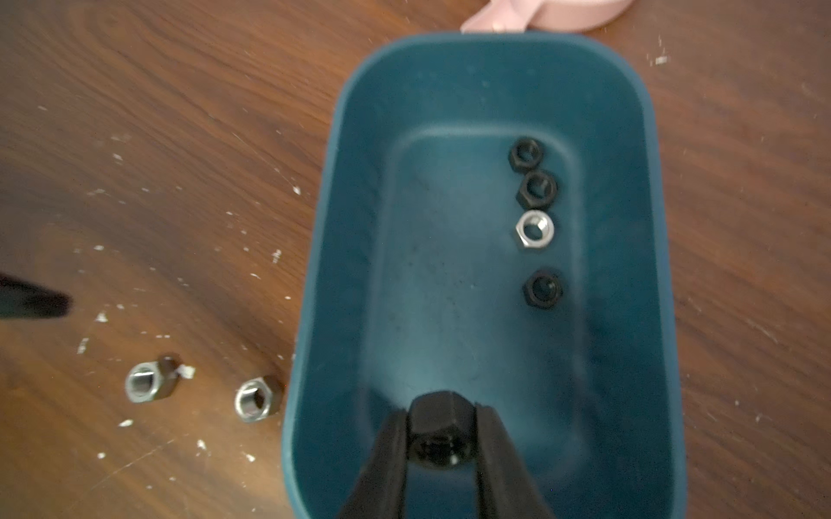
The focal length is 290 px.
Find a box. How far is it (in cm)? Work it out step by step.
Pixel: (314, 251)
Edges: (307, 276), (670, 276)
Apparent size = 670 - 307 = 363 px
True size ≈ 16.8 cm
Depth = focal length × true size / apparent size = 290 × 16.8 / 363 = 13.4 cm
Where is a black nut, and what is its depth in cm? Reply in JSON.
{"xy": [442, 411], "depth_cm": 8.5}
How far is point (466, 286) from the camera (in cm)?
20.0
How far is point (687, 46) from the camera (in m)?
0.233
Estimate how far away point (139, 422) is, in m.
0.200
